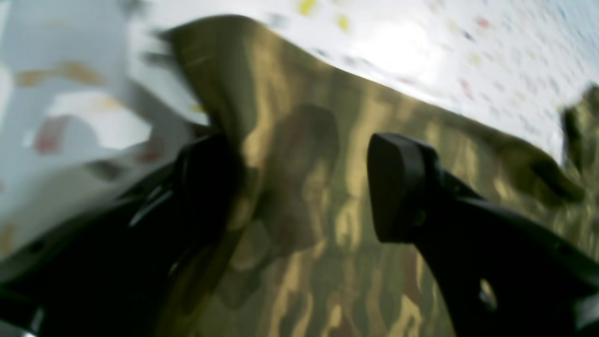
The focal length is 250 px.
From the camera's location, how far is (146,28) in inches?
4.12

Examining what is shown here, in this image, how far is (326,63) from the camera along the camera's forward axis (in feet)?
0.437

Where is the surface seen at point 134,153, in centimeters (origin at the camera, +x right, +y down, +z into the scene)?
(-7.0, -0.7, 10.4)

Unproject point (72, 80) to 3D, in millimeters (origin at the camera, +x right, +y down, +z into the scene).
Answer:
(-87, -34, 94)

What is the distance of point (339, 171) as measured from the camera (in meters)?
0.132

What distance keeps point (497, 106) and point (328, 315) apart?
0.235 m

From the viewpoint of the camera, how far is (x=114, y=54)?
0.327 feet

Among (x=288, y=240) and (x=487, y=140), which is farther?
(x=487, y=140)

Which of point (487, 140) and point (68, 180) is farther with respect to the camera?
point (487, 140)

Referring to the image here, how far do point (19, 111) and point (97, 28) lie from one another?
0.041 m

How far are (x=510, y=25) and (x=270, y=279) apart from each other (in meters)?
0.314

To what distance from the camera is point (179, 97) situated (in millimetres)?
105

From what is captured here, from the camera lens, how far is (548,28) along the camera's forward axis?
0.285 m

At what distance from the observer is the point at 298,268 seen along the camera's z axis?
0.397 feet

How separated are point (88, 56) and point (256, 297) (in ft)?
0.386

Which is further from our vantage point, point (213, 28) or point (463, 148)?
point (463, 148)

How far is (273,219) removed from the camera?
0.119 m

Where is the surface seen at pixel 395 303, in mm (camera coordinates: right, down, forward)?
(58, 84, 161)

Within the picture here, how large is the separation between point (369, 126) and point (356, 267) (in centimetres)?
7.8

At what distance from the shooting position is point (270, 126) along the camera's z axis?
0.120 meters

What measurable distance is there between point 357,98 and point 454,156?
8.7cm
